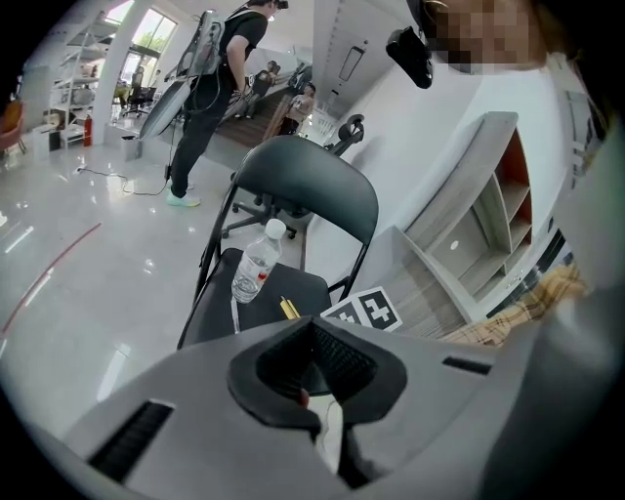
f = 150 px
distance camera the spot at [313, 147]
Measure in centimetres.
35.9
Estimate the distance between the camera and the spot at [311, 121]. Measure in centimetres.
321.6
Estimate depth: the spot at [196, 152]. Measure in centimetres.
74.8
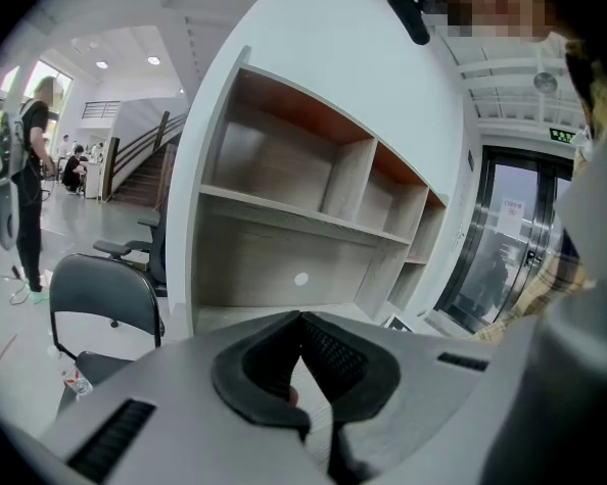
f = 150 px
distance camera the spot at [315, 178]
Measure in centimetres.
40.7
Estimate the distance between the camera and the spot at [231, 186]. Measure in centimetres.
32.6
Estimate depth: the spot at [289, 178]. Measure in centimetres.
37.9
